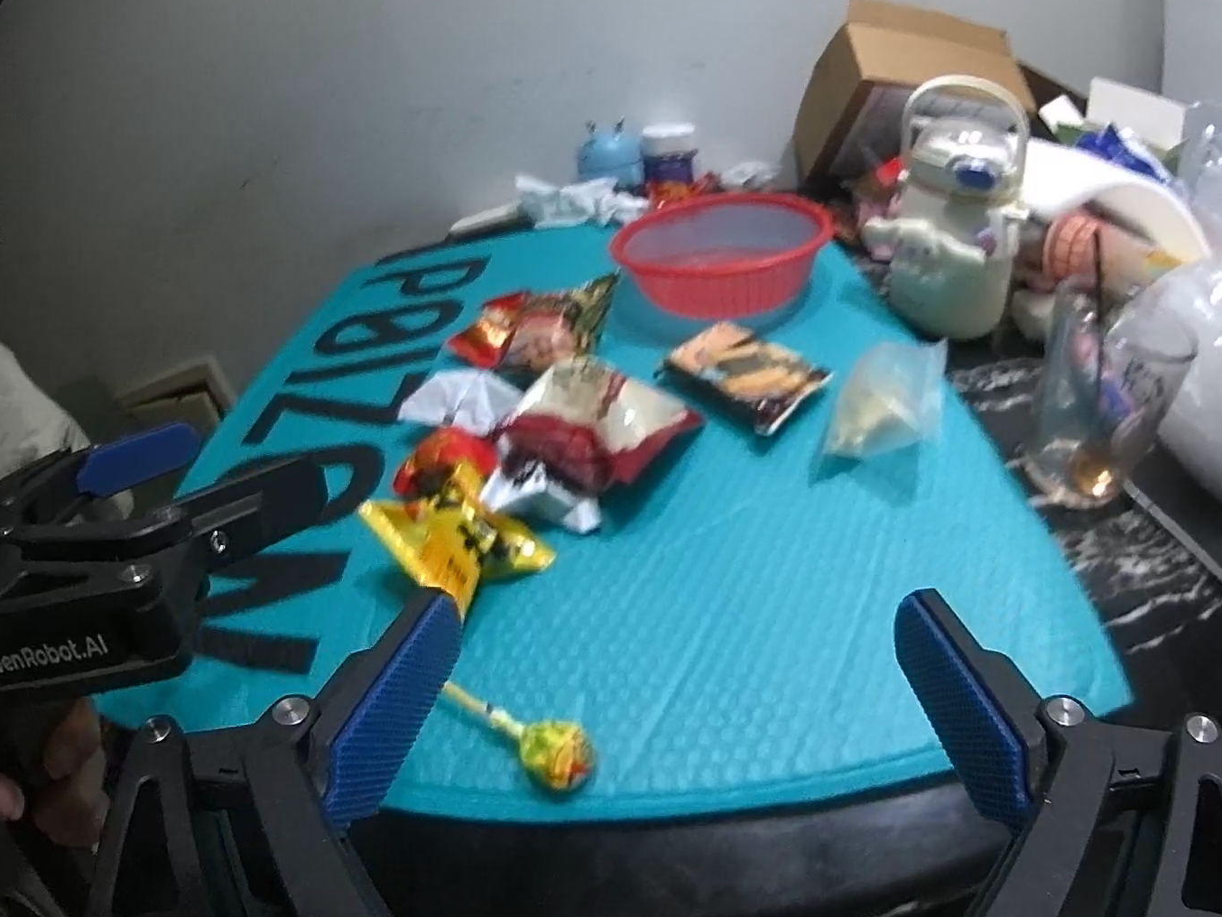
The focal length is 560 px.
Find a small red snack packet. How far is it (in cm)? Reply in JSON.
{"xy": [597, 425], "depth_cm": 28.5}
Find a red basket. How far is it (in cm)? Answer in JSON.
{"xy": [698, 250], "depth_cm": 51.0}
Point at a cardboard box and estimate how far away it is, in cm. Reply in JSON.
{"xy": [883, 50], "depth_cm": 45.7}
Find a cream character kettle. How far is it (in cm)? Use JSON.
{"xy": [948, 238], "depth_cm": 33.0}
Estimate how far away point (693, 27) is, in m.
0.582
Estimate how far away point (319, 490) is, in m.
0.123
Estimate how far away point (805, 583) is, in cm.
24.4
